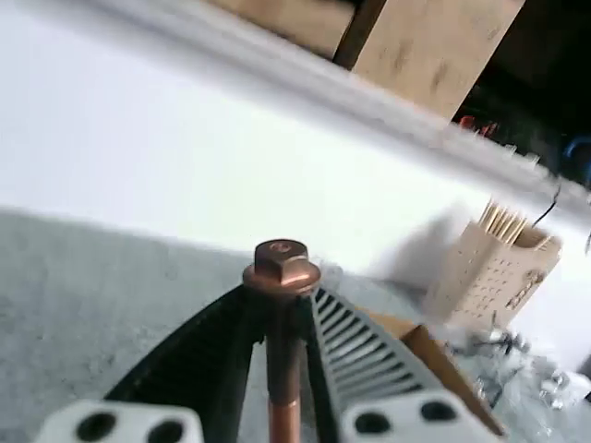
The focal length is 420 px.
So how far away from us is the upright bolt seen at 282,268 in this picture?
Roughly 12.0 cm
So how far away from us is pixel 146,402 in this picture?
Roughly 8.0 cm
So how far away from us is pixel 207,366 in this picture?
Roughly 9.2 cm
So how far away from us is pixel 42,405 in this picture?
Roughly 26.5 cm
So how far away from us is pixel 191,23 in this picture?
Roughly 39.1 cm
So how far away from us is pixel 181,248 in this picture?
Roughly 50.5 cm
